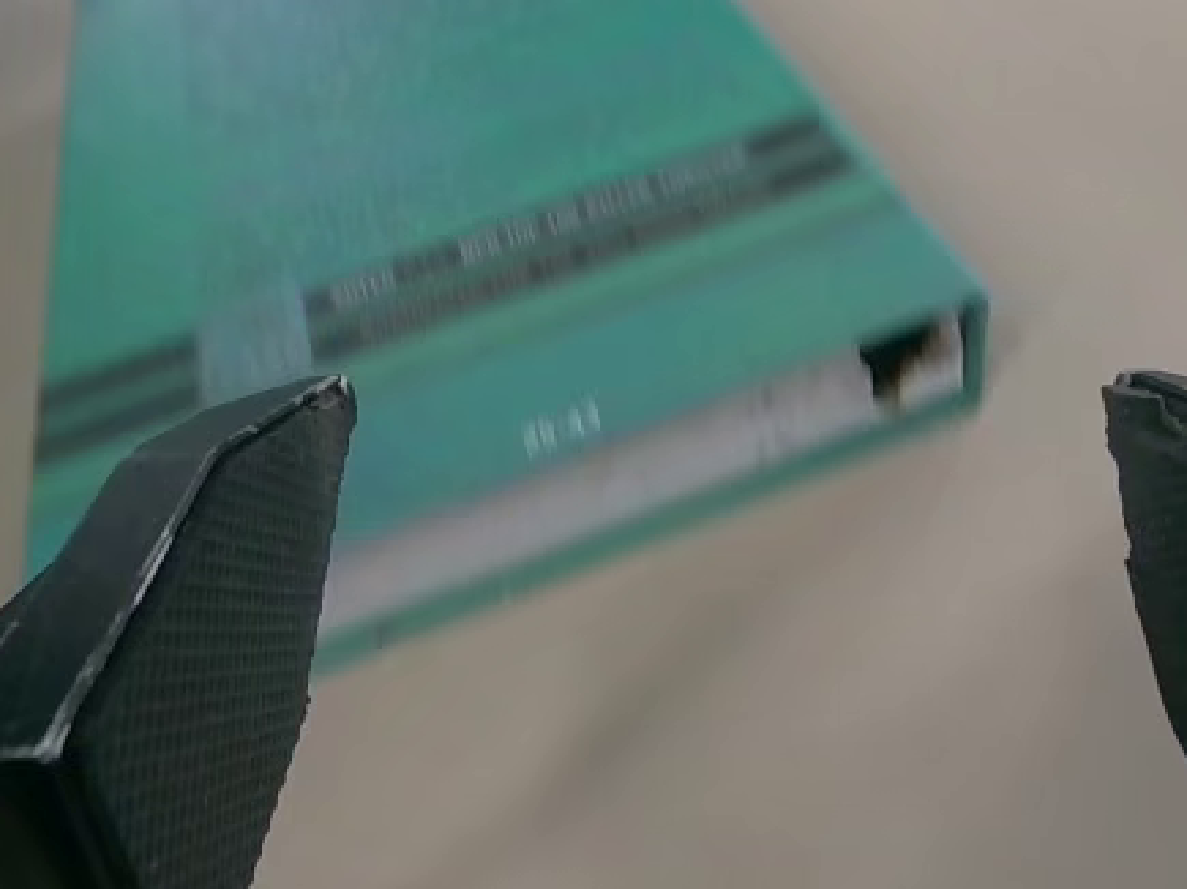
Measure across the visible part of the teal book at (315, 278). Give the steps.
Actual size ≈ 16.2 cm
Edges: (42, 387), (805, 85)
Size in the image = √((805 - 42)² + (387 - 85)²) = 821 px
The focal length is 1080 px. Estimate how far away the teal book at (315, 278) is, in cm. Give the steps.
Distance from the camera = focal length · actual size / size in the image = 1080 · 16.2 / 821 = 21.3 cm
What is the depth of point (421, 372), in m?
0.188
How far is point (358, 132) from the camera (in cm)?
24.2
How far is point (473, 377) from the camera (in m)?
0.184
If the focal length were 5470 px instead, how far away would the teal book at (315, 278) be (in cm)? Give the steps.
Distance from the camera = focal length · actual size / size in the image = 5470 · 16.2 / 821 = 107.9 cm
